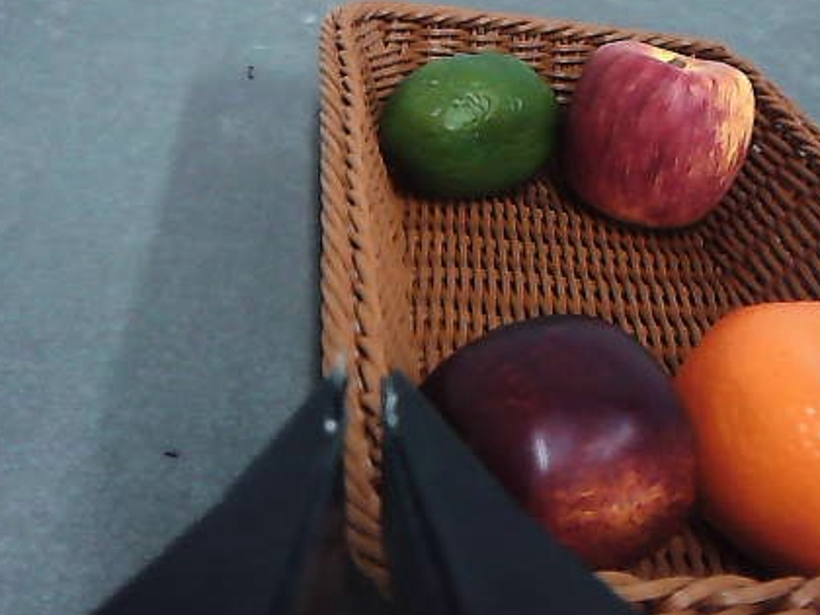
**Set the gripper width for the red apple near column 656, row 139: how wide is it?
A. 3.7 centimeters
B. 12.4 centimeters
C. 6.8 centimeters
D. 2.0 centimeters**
C

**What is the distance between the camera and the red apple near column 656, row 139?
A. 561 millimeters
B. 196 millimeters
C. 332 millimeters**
C

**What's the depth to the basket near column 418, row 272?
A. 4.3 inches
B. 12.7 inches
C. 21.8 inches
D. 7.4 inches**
B

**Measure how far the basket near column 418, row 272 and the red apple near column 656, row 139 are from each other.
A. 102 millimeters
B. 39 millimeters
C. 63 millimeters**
A

